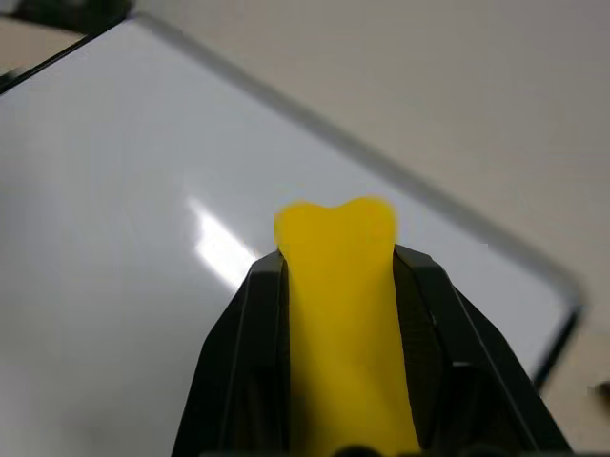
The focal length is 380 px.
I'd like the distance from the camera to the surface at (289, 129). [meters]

Approximately 0.171 meters.

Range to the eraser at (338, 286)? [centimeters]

Approximately 9.0 centimeters.

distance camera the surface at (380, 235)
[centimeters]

Approximately 9.7 centimeters.

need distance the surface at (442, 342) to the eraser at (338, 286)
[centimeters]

Approximately 3.1 centimeters.

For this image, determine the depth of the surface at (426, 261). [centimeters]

Approximately 8.7 centimeters.

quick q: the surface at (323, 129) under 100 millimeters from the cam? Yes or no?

No.

